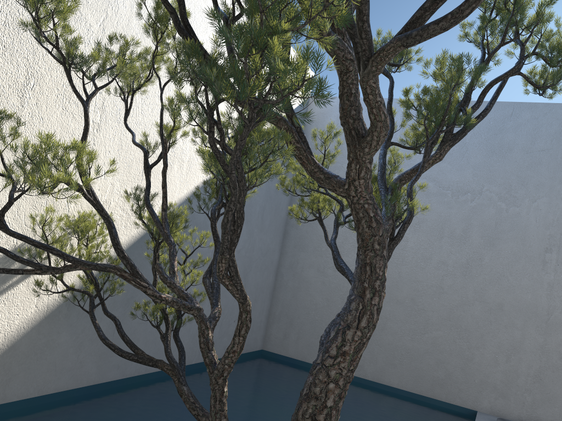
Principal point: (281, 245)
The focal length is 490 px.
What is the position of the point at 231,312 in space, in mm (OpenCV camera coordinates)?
(-449, 613, 4435)

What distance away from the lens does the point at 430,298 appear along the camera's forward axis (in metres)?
4.48

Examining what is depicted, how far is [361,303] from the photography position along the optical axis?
1.76 m

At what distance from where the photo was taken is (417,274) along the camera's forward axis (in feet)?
14.9

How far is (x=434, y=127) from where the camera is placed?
2.12 m

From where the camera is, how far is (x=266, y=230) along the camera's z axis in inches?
189

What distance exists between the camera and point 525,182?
424 centimetres

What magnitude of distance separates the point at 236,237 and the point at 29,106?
1.46 metres

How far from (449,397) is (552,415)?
0.80 m

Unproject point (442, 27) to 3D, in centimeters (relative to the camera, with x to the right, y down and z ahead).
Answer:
(35, -47, 105)

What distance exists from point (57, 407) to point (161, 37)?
2047mm

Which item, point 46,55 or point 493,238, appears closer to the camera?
point 46,55

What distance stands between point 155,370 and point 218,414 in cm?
180

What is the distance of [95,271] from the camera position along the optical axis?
2.90 meters

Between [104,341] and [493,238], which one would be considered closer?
[104,341]

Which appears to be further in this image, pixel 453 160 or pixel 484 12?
pixel 453 160

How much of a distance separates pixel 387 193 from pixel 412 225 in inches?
105

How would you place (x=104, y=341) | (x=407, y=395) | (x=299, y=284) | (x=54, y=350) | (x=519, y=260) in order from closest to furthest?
(x=104, y=341) → (x=54, y=350) → (x=519, y=260) → (x=407, y=395) → (x=299, y=284)

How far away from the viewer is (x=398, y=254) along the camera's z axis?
464cm

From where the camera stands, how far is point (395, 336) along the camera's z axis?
4.57 metres

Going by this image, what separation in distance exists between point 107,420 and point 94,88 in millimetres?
1825

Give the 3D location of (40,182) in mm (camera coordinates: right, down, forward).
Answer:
(-687, -180, 1388)

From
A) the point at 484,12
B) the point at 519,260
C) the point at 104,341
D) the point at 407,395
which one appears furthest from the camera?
the point at 407,395
